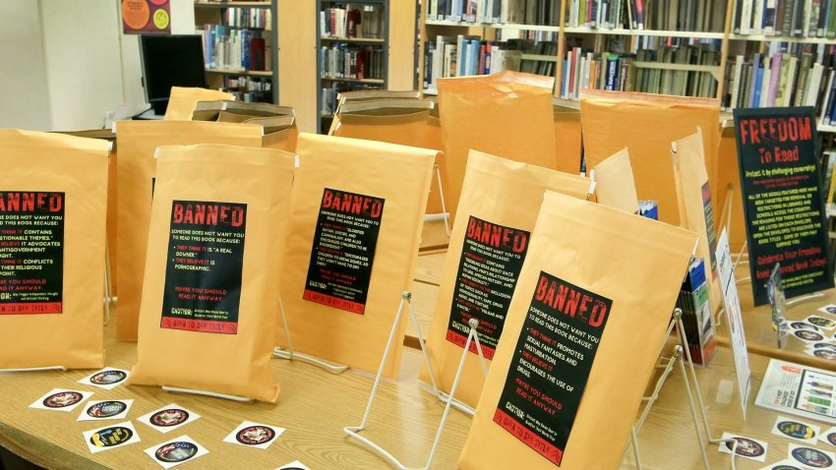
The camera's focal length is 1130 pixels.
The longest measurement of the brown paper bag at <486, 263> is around 0.31m.
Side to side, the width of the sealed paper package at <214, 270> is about 0.17m.
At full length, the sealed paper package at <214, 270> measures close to 0.32m.
